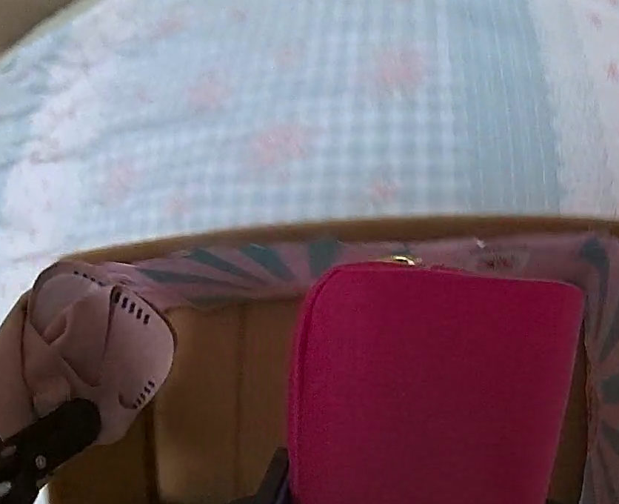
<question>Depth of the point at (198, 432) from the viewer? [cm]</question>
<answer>28.3 centimeters</answer>
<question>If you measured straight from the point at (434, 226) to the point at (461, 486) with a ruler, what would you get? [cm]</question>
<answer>11.9 centimeters</answer>
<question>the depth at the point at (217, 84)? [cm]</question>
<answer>37.9 centimeters</answer>
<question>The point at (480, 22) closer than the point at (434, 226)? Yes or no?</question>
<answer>No</answer>
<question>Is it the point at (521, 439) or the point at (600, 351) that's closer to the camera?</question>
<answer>The point at (521, 439)</answer>
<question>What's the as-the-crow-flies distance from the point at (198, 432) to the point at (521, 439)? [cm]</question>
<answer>25.5 centimeters</answer>
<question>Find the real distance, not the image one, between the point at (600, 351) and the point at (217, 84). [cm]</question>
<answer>35.5 centimeters</answer>
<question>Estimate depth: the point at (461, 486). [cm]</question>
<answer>7.4 centimeters</answer>
